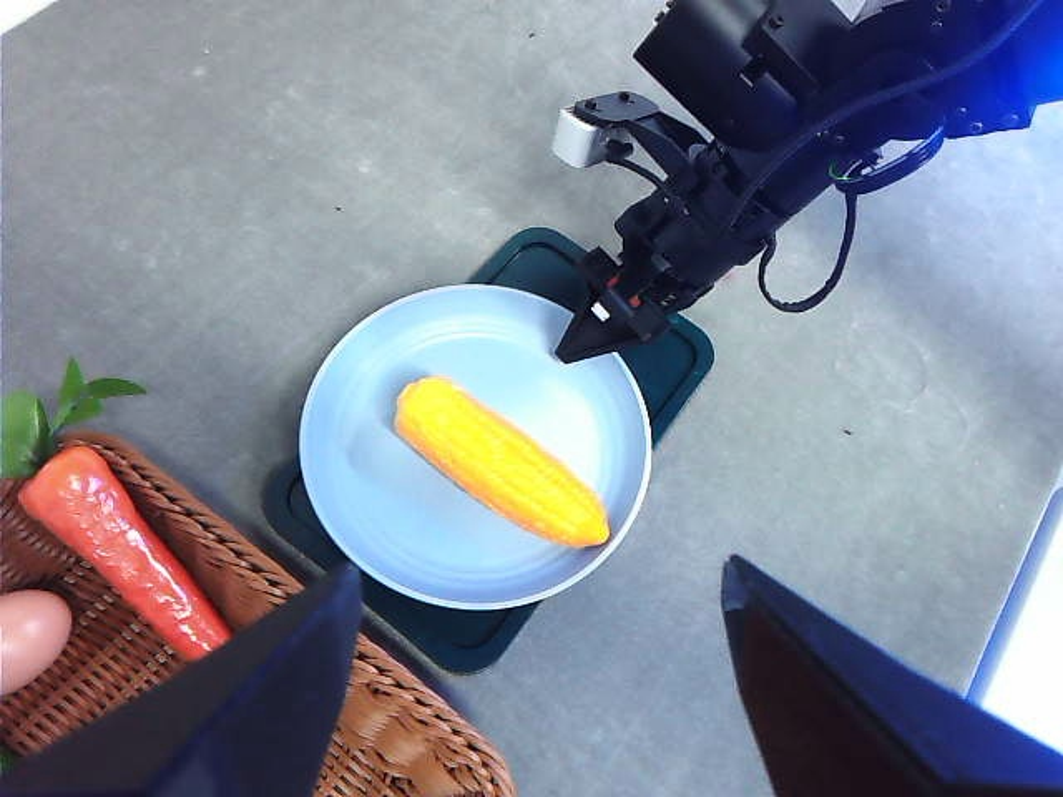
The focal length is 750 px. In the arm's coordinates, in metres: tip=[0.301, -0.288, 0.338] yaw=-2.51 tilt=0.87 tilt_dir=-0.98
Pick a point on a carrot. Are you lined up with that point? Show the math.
Carrot: at (125, 548)
Where the gripper would land if lowered vertically: (518, 747)
Offset right in the image ≈ -0.188 m
Offset up in the image ≈ 0.078 m
Image right, in the arm's axes = (cos(yaw), sin(yaw)) = (cos(-2.51), sin(-2.51)) = (-0.807, -0.590)
Image up, in the arm's axes = (-sin(yaw), cos(yaw)) = (0.590, -0.807)
Move = offset right · image right + offset up · image up = -0.188 · (-0.807, -0.590) + 0.078 · (0.590, -0.807) = (0.198, 0.048) m
New position = tip + move = (0.301, -0.288) + (0.198, 0.048) = (0.499, -0.240) m
Length of the move = √(0.198² + 0.048²) = 0.204 m
Lined up (within 0.02 m)? 0.204 ≥ 0.02, so no
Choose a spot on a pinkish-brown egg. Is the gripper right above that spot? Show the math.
Pinkish-brown egg: at (27, 640)
Where the gripper would land if lowered vertically: (518, 747)
Offset right in the image ≈ -0.233 m
Offset up in the image ≈ 0.040 m
Image right, in the arm's axes = (cos(yaw), sin(yaw)) = (cos(-2.51), sin(-2.51)) = (-0.807, -0.590)
Image up, in the arm's axes = (-sin(yaw), cos(yaw)) = (0.590, -0.807)
Move = offset right · image right + offset up · image up = -0.233 · (-0.807, -0.590) + 0.040 · (0.590, -0.807) = (0.212, 0.105) m
New position = tip + move = (0.301, -0.288) + (0.212, 0.105) = (0.513, -0.183) m
Length of the move = √(0.212² + 0.105²) = 0.237 m
Lined up (within 0.02 m)? 0.237 ≥ 0.02, so no
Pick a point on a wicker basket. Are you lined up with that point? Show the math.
Wicker basket: at (399, 731)
Where the gripper would land if lowered vertically: (518, 747)
Offset right in the image ≈ -0.057 m
Offset up in the image ≈ 0.003 m
Image right, in the arm's axes = (cos(yaw), sin(yaw)) = (cos(-2.51), sin(-2.51)) = (-0.807, -0.590)
Image up, in the arm's axes = (-sin(yaw), cos(yaw)) = (0.590, -0.807)
Move = offset right · image right + offset up · image up = -0.057 · (-0.807, -0.590) + 0.003 · (0.590, -0.807) = (0.048, 0.031) m
New position = tip + move = (0.301, -0.288) + (0.048, 0.031) = (0.349, -0.257) m
Length of the move = √(0.048² + 0.031²) = 0.057 m
Lined up (within 0.02 m)? 0.057 ≥ 0.02, so no
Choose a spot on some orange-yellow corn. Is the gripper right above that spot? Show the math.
Orange-yellow corn: at (499, 459)
Where the gripper would land if lowered vertically: (518, 747)
Offset right in the image ≈ -0.014 m
Offset up in the image ≈ 0.137 m
Image right, in the arm's axes = (cos(yaw), sin(yaw)) = (cos(-2.51), sin(-2.51)) = (-0.807, -0.590)
Image up, in the arm's axes = (-sin(yaw), cos(yaw)) = (0.590, -0.807)
Move = offset right · image right + offset up · image up = -0.014 · (-0.807, -0.590) + 0.137 · (0.590, -0.807) = (0.092, -0.102) m
New position = tip + move = (0.301, -0.288) + (0.092, -0.102) = (0.393, -0.390) m
Length of the move = √(0.092² + (-0.102)²) = 0.137 m
Lined up (within 0.02 m)? 0.137 ≥ 0.02, so no
